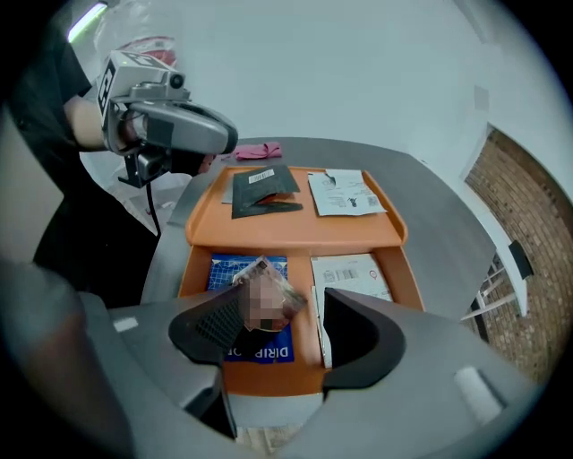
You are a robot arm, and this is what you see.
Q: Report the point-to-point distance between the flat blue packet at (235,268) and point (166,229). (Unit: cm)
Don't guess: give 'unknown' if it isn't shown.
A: 19.1
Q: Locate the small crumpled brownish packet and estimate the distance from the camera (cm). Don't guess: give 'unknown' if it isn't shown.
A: (264,301), 14.0 cm
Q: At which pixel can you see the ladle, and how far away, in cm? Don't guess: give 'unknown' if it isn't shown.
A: unknown
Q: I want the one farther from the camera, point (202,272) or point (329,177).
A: point (329,177)
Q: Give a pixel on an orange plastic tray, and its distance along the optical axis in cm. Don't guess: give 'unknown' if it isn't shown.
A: (295,238), 13.5 cm
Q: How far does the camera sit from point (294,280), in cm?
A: 16.5
